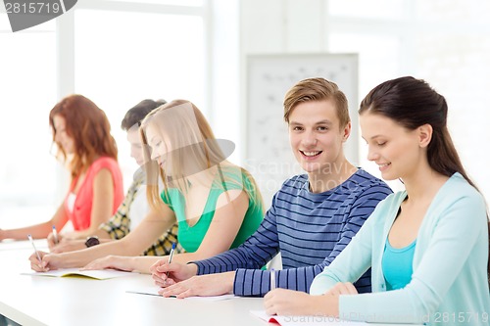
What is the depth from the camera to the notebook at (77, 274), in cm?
251.0
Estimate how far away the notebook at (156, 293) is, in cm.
211.9
